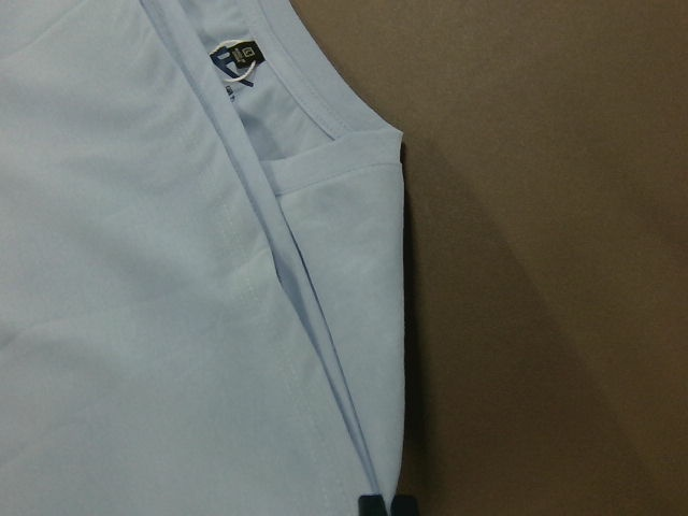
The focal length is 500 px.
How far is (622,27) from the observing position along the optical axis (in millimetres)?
204

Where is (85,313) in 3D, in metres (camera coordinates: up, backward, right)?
(-0.030, -0.263, -0.138)

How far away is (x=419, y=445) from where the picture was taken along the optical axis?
0.202 m

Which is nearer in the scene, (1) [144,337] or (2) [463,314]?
(2) [463,314]

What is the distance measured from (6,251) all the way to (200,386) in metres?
0.152

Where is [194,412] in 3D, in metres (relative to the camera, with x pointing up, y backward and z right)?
(-0.072, -0.230, -0.070)

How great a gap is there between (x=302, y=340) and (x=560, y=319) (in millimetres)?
104

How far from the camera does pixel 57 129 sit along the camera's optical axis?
288 millimetres

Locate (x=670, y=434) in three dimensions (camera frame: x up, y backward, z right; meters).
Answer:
(-0.064, -0.178, 0.117)

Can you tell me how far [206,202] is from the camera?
248mm

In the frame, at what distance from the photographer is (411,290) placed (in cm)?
21.4

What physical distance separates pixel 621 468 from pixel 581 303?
61mm

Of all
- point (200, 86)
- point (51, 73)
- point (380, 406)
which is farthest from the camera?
point (51, 73)

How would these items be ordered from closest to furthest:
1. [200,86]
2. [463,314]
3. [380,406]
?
[380,406]
[463,314]
[200,86]

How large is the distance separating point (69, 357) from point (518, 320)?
0.223 metres

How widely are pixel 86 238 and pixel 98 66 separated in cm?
10.2

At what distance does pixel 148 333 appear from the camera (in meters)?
0.248

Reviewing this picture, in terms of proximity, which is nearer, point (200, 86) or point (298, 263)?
point (298, 263)

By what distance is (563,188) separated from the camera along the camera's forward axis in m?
0.202

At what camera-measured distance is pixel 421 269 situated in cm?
21.4

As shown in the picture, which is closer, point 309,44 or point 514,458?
point 514,458

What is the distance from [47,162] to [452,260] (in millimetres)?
235

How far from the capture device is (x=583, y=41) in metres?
0.208
